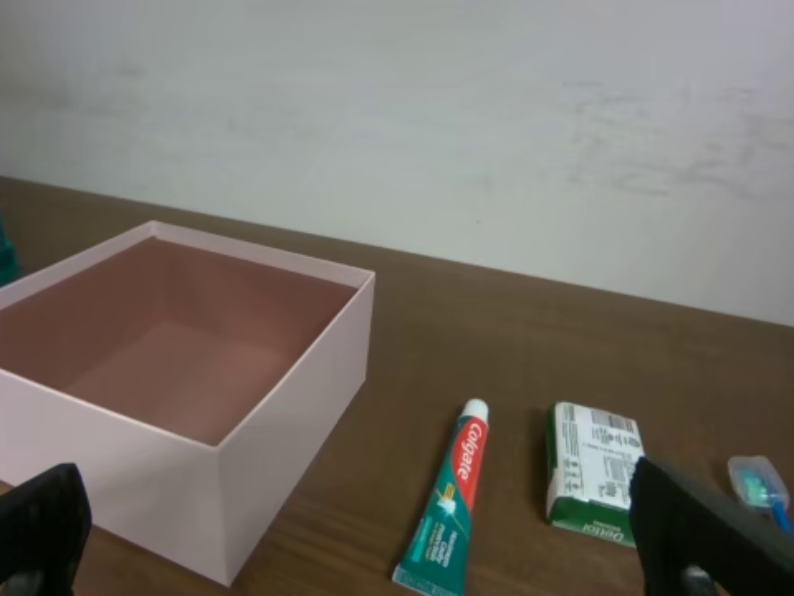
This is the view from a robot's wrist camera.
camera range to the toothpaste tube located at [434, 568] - 264 millimetres.
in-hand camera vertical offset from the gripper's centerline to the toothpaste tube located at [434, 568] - Down: 161 millimetres.
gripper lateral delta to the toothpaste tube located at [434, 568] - Right: 43 millimetres.
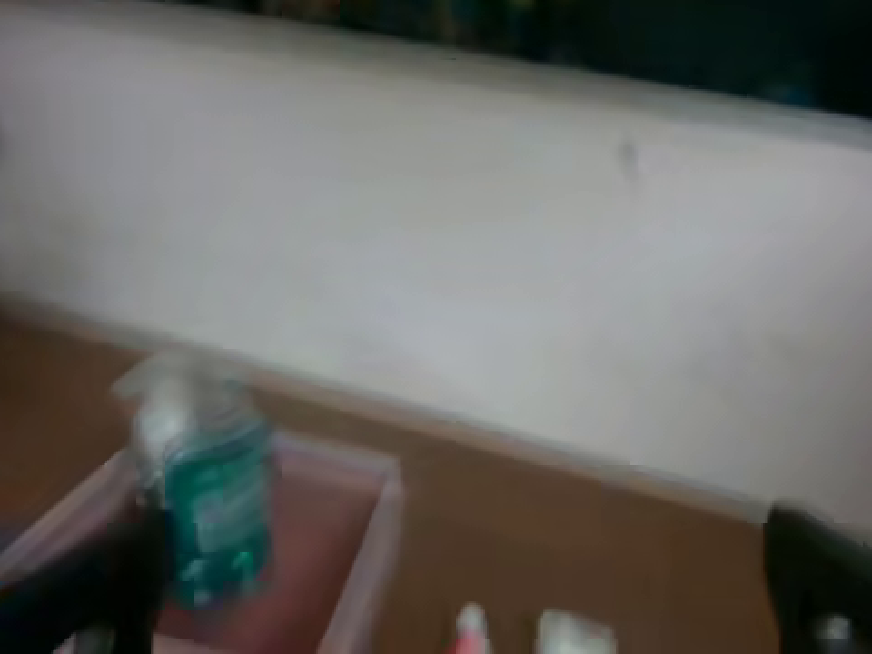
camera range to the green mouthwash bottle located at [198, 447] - 383 millimetres.
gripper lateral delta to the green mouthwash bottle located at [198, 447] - Left: 166 millimetres.
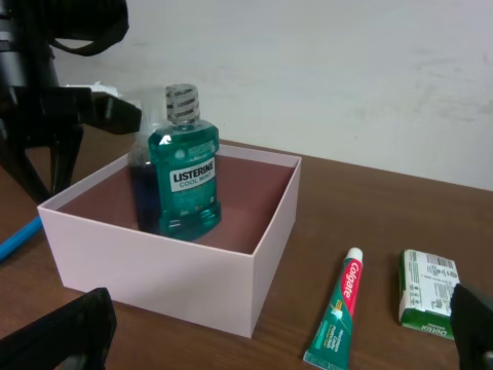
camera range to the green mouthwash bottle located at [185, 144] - 338 millimetres.
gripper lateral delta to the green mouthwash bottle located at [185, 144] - Left: 92 millimetres.
